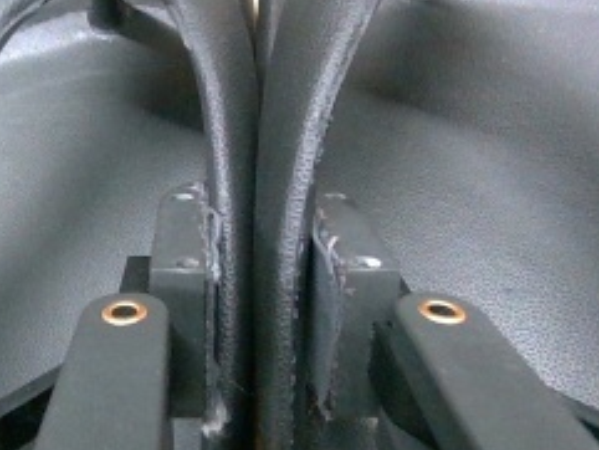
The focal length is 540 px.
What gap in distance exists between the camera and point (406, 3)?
17.7 cm

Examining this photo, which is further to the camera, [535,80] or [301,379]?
[535,80]

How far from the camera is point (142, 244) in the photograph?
6.33 inches

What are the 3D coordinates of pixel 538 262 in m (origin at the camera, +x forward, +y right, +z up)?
(0.151, 0.060, -0.009)

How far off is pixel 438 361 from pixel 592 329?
0.282ft

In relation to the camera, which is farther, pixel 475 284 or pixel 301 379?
pixel 475 284

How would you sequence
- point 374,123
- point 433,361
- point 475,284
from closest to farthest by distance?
point 433,361
point 475,284
point 374,123

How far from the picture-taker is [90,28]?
180 millimetres

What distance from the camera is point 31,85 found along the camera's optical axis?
0.586 ft

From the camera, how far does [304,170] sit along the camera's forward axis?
0.303 ft

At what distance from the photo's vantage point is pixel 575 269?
0.496 feet

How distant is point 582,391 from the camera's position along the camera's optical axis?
0.403 feet

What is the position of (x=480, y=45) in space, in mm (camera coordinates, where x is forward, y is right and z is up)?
(179, 56, 57)

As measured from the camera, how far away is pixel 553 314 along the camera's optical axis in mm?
141

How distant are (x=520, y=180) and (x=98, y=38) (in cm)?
14.5

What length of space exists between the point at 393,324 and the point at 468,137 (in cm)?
10.8

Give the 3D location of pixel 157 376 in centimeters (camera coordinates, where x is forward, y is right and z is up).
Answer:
(6.1, -1.6, -1.7)

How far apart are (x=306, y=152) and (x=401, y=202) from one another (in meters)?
0.07

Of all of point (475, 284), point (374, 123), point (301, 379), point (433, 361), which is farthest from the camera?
point (374, 123)

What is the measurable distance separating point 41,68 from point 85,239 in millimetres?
67

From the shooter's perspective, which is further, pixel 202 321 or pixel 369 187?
pixel 369 187

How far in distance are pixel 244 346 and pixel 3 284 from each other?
0.11 metres

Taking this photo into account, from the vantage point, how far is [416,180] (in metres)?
0.16
